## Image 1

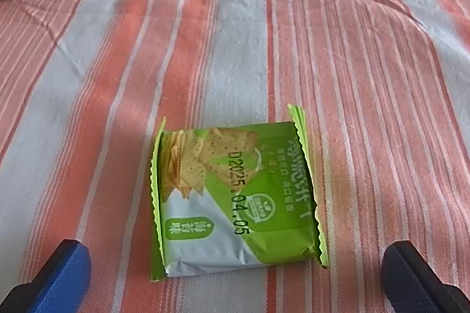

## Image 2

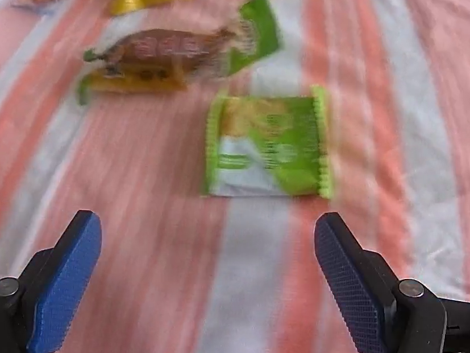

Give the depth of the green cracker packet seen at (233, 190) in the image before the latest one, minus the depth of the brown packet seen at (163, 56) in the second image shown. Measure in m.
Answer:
-0.062 m.
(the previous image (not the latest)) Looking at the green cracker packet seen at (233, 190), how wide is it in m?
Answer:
0.049 m.
